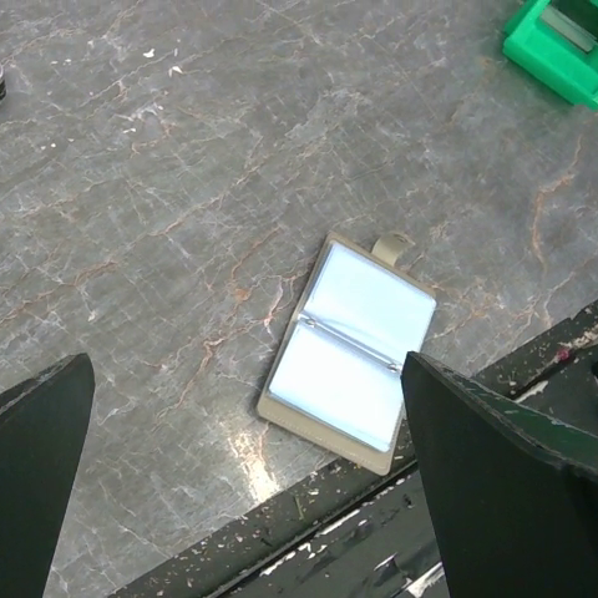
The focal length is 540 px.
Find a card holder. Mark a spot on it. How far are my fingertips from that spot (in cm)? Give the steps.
Where the fingertips would meet: at (246, 368), depth ≈ 14.9 cm
Card holder: at (350, 353), depth ≈ 39.3 cm
Forward = object depth − fingertip depth = 39.3 − 14.9 = 24.4 cm
Right of the fingertips ≈ 7.2 cm
Down from the fingertips ≈ 1.9 cm
Total distance = √(forward² + right² + down²) = √(24.4² + 7.2² + 1.9²) = 25.5 cm
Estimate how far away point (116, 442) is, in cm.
33.9
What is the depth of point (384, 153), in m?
0.48
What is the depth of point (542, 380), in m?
0.46
